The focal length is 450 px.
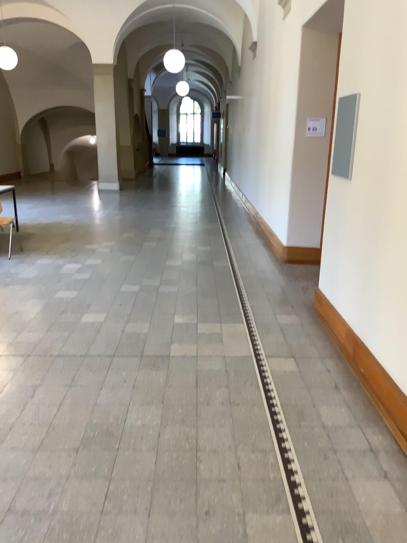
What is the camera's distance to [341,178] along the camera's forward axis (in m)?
3.47

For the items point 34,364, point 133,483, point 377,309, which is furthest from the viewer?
point 34,364

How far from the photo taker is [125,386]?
286cm

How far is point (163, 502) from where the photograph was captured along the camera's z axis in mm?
1940

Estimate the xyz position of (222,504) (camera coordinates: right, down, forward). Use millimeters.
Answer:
(86, 1028, 1935)

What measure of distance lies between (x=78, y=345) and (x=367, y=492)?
220 cm

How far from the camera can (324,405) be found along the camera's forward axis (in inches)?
106

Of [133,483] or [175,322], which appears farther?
[175,322]

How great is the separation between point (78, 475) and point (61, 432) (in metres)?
0.36

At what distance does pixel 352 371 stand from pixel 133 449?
158cm

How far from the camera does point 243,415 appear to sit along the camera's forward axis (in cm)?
258

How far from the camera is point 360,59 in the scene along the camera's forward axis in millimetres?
3123

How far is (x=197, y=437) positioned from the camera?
240 cm

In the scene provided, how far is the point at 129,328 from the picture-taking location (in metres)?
3.70

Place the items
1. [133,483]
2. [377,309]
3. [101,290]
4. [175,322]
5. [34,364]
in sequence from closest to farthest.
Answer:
1. [133,483]
2. [377,309]
3. [34,364]
4. [175,322]
5. [101,290]

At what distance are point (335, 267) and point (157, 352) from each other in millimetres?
1593

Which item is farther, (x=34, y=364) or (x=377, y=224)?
(x=34, y=364)

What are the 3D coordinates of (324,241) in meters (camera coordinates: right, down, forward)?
(1.05, -0.20, 3.89)

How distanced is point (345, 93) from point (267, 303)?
75.8 inches

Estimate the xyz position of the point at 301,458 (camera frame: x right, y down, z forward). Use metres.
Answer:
(0.49, 0.95, 2.23)

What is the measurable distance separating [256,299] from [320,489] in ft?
7.91

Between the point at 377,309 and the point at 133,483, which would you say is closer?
the point at 133,483

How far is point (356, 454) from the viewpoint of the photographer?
7.50 feet
